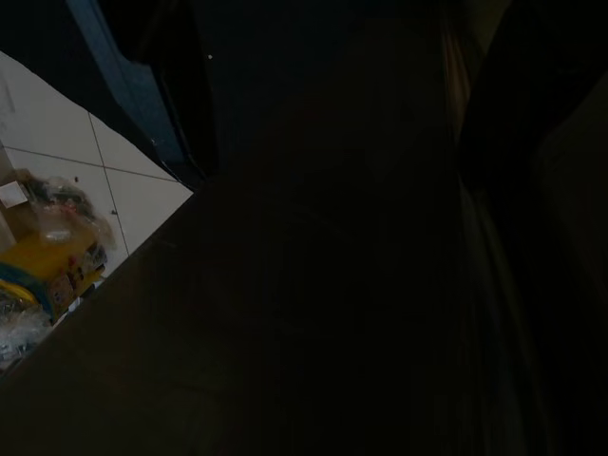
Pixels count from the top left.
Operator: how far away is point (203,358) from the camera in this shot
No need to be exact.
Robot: Maybe 0.09 m.
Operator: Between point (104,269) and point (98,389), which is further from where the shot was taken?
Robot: The more distant is point (104,269).
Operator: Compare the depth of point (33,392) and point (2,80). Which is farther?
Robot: Point (2,80) is farther.
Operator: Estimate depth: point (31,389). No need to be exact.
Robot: About 0.08 m.
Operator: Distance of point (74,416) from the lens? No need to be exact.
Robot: The camera is 0.08 m from point (74,416).
